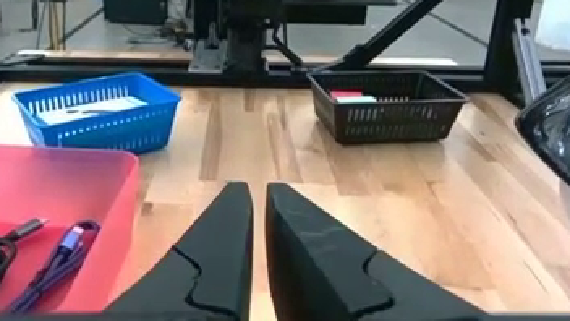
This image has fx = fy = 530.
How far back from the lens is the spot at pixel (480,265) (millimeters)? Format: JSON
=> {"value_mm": 454}
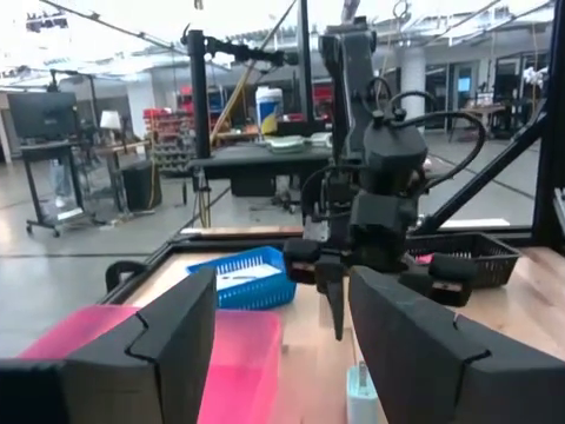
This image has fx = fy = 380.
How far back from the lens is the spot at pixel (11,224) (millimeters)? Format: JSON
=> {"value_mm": 3511}
